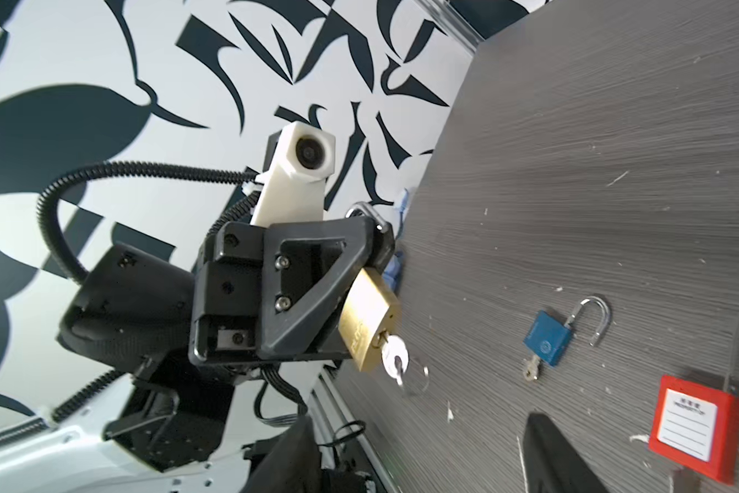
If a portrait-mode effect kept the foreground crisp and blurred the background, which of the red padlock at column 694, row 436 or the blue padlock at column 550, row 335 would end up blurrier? The blue padlock
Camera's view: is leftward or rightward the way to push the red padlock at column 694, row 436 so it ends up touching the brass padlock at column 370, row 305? Leftward
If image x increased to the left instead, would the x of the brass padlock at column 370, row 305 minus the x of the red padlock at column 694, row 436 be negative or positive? Positive
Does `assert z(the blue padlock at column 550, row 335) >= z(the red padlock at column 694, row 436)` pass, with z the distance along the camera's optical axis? Yes
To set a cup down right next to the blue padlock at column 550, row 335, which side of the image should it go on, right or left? Right
